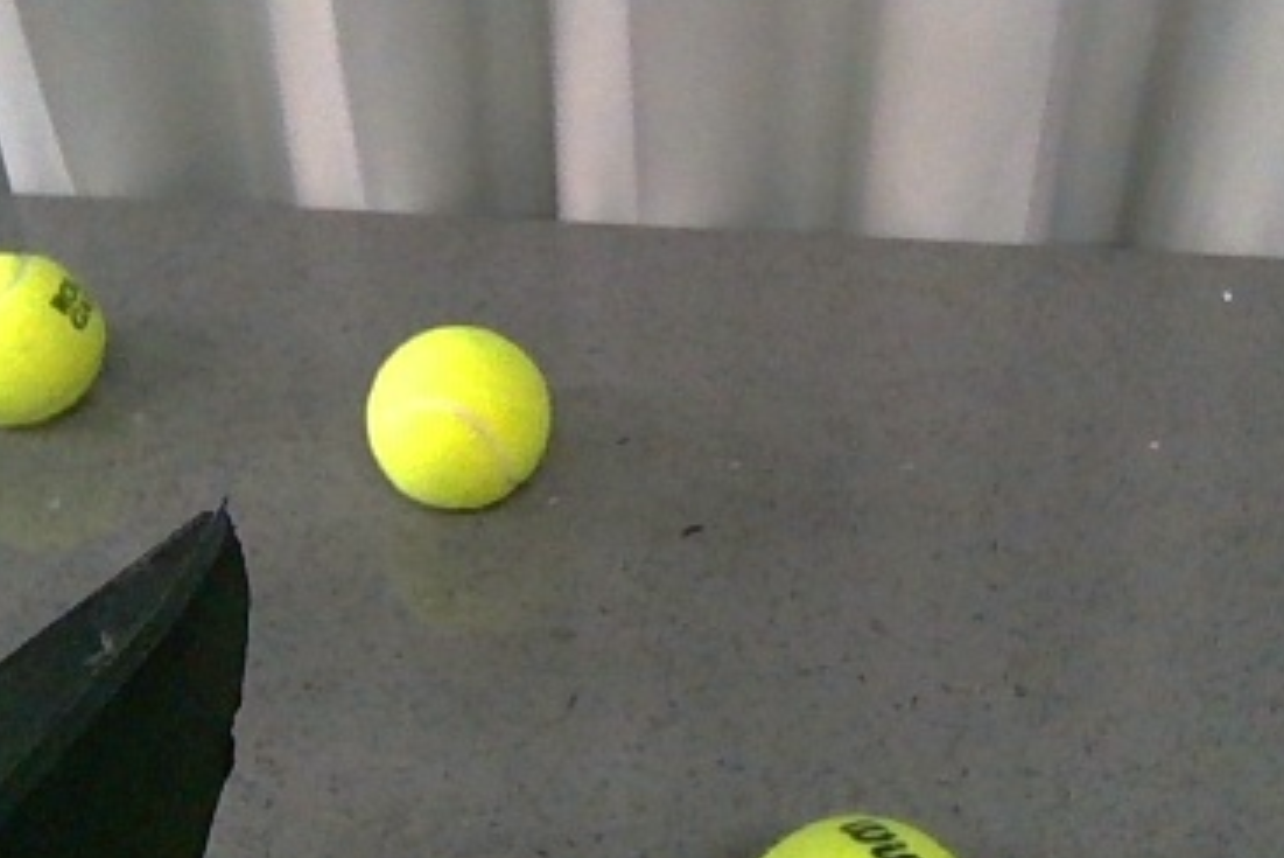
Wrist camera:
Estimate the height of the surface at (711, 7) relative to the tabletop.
around 4.6 inches
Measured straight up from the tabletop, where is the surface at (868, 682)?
around 0.0 inches
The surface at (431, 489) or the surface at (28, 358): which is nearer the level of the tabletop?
the surface at (431, 489)
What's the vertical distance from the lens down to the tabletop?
around 13.9 inches
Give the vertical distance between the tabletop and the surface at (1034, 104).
around 3.0 inches
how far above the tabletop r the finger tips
around 11.1 inches
